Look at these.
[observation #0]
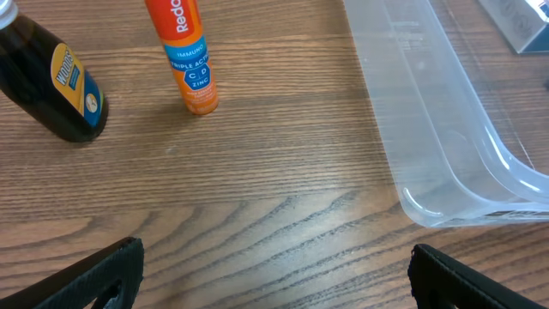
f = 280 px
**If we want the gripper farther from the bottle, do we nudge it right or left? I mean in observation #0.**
Right

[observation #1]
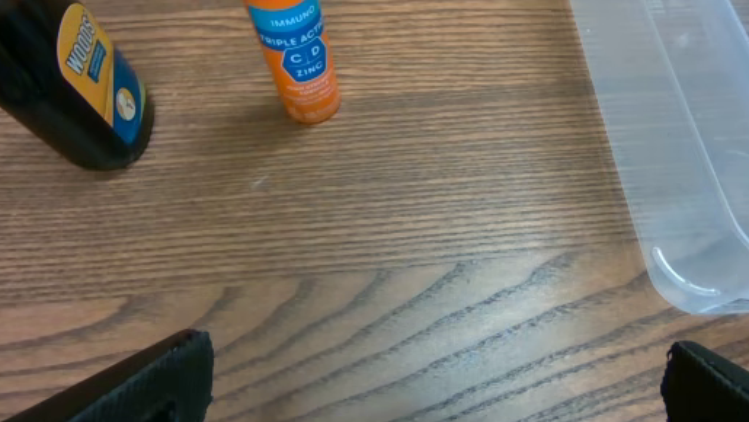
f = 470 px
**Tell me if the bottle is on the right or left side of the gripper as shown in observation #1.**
Left

